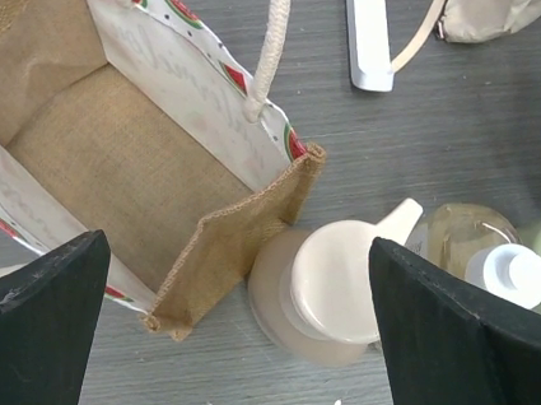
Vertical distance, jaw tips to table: 249 mm
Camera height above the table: 398 mm
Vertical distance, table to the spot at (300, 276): 204 mm
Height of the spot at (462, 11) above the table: 20 mm
